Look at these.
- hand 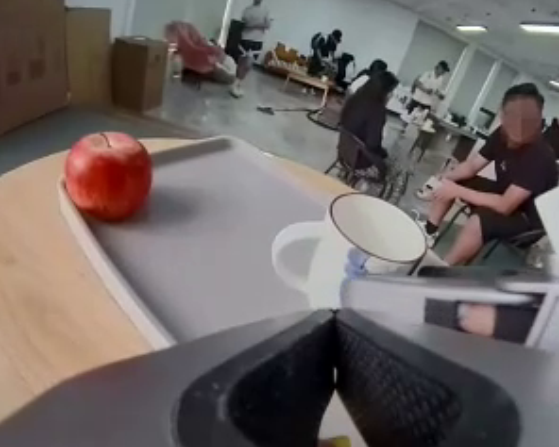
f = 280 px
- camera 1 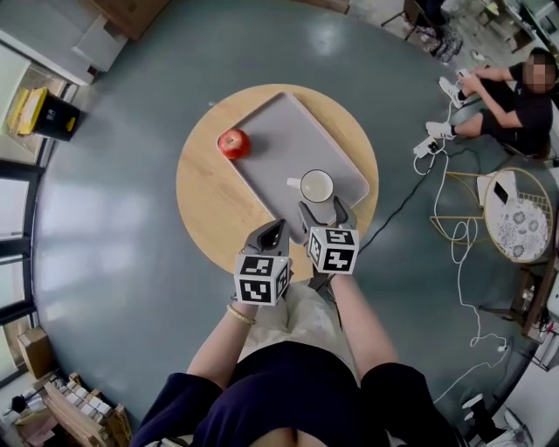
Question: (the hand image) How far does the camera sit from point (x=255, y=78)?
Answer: 5.14 meters

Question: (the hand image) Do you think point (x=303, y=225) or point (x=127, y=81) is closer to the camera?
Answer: Point (x=303, y=225)

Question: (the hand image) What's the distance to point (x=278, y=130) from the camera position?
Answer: 3.37 meters

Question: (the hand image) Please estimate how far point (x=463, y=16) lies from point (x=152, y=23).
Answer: 5.36 meters

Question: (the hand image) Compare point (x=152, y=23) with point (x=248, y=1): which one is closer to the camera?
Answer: Point (x=152, y=23)

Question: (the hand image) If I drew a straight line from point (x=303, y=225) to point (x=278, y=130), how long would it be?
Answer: 3.36 meters

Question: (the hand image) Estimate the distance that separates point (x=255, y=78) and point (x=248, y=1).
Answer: 1.65 meters

